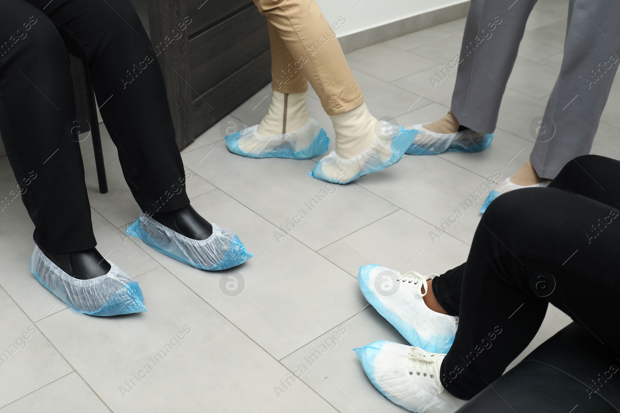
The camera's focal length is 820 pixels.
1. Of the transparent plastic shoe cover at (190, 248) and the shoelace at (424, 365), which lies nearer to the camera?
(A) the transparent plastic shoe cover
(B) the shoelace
B
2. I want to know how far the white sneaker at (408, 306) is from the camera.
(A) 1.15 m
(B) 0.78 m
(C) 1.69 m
C
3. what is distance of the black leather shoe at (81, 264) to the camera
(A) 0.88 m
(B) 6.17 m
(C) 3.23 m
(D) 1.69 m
D
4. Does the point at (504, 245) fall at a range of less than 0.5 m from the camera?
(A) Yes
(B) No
B
